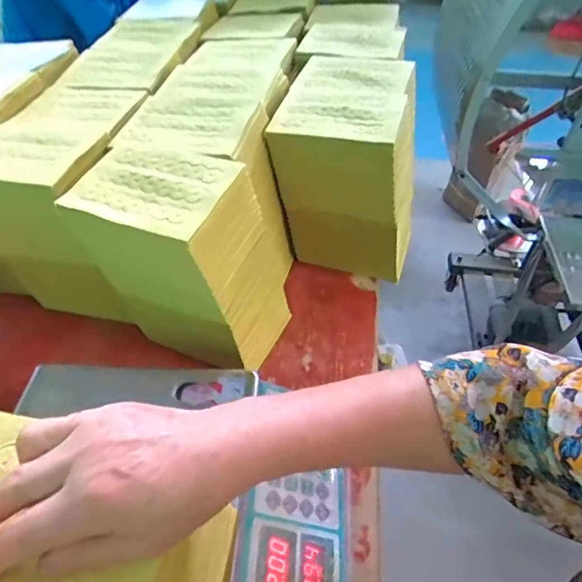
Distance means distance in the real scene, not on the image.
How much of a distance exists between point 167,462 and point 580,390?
264 millimetres

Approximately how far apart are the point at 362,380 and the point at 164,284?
0.251 metres

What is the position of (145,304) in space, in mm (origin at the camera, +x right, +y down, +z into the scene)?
(-172, 16, 521)

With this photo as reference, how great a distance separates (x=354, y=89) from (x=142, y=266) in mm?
360

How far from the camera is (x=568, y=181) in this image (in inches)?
48.72

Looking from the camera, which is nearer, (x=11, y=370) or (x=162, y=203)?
(x=162, y=203)

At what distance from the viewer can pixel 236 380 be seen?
437mm

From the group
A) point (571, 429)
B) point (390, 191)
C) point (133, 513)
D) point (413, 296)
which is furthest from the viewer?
point (413, 296)

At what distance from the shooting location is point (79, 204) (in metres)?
0.435

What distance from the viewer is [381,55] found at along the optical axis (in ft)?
2.187

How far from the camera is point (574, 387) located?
0.295m

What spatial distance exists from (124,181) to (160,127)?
11.4 cm

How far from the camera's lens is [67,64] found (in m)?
0.677

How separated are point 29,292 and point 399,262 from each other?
530mm

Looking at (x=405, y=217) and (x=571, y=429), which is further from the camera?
(x=405, y=217)

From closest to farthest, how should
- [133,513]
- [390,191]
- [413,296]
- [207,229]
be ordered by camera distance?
[133,513], [207,229], [390,191], [413,296]

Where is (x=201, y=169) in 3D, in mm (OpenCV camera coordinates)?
(-92, -125, 453)

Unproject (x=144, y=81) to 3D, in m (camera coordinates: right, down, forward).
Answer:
(-0.206, -0.295, 0.621)

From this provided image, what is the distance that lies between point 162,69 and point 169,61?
3.1 cm

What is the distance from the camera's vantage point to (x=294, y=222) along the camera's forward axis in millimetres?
642

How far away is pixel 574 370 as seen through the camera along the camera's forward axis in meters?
0.307

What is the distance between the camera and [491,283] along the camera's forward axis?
1.636m

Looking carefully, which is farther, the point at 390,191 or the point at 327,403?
the point at 390,191
